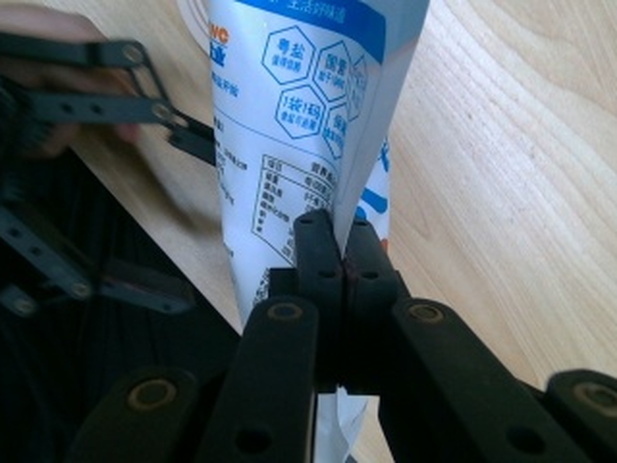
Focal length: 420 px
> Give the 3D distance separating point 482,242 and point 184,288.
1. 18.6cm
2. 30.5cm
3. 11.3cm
1
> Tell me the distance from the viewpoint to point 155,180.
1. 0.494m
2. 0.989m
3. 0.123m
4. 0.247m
4
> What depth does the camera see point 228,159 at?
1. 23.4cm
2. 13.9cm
2
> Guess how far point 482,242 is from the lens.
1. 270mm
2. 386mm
1
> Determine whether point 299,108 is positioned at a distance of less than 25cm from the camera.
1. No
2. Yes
2
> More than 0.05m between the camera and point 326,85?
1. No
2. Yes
2
